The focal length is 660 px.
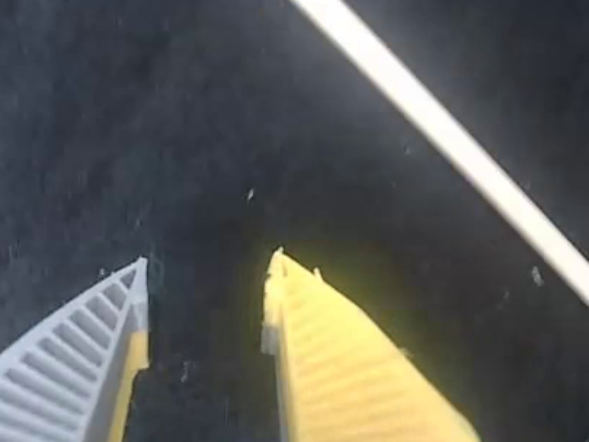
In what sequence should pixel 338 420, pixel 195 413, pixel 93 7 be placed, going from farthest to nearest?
pixel 195 413 > pixel 93 7 > pixel 338 420

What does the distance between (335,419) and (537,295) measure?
3.39 inches

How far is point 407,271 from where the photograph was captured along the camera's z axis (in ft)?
0.501

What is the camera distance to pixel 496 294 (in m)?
0.158

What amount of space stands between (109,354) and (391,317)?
74 mm

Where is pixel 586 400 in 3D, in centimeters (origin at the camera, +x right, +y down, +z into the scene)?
(6.8, 4.2, 16.8)

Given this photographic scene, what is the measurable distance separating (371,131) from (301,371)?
63mm

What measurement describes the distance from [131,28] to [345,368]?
78mm

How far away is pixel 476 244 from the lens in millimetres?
154

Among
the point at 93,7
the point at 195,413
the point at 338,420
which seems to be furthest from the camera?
the point at 195,413

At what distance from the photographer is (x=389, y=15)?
13.8cm

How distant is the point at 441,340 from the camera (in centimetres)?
15.8

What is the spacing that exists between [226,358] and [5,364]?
6.2 centimetres

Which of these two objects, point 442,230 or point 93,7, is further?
point 442,230

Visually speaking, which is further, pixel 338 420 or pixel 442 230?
pixel 442 230

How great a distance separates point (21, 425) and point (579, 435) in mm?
136

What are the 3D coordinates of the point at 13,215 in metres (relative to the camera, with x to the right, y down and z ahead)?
(-0.058, -0.001, 0.133)

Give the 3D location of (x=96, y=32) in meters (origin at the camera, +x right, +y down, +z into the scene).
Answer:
(-0.040, -0.038, 0.128)

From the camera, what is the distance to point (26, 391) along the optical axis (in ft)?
0.295

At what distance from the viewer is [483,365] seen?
161 mm

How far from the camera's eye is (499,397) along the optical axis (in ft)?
0.538

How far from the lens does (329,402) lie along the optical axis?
0.093 metres

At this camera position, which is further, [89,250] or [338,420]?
[89,250]
